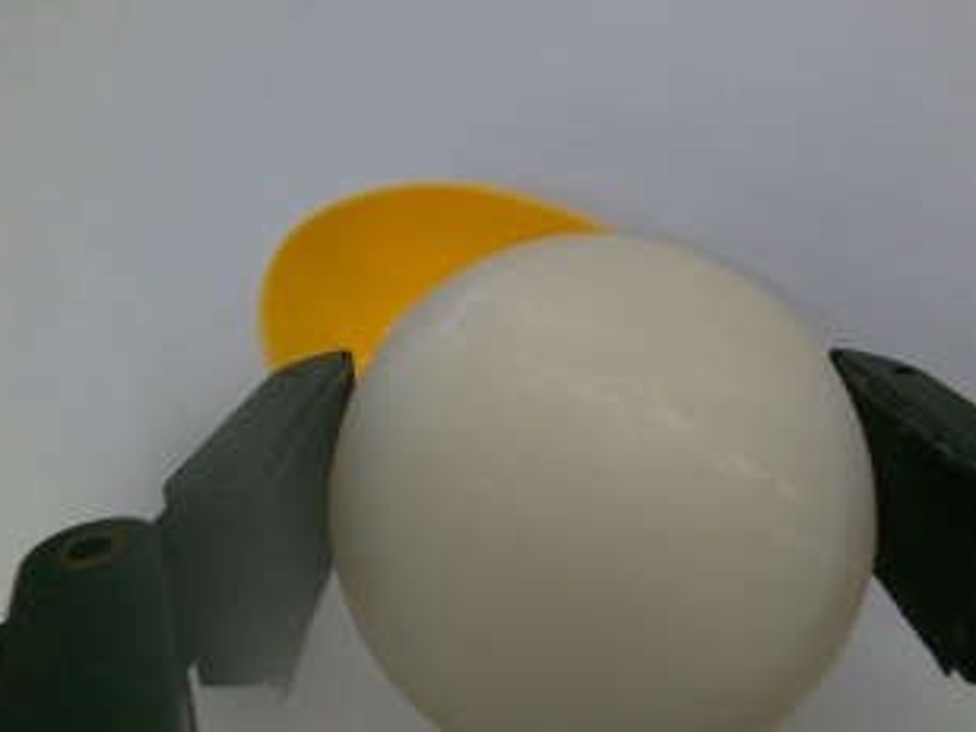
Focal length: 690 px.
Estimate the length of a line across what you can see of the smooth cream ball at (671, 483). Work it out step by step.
Actual size ≈ 6.0 cm
Edge pixels: (334, 483), (869, 483)
Apparent size = 869 - 334 = 535 px
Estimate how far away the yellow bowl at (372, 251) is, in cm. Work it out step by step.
Actual size ≈ 6.6 cm
Edge pixels: (260, 338), (506, 194)
Apparent size = sqrt((506 - 260)^2 + (338 - 194)^2) = 285 px
Distance = focal length * actual size / apparent size = 690 * 6.6 / 285 = 16.0 cm
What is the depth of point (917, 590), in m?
0.078
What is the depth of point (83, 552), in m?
0.065
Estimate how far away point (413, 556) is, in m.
0.070
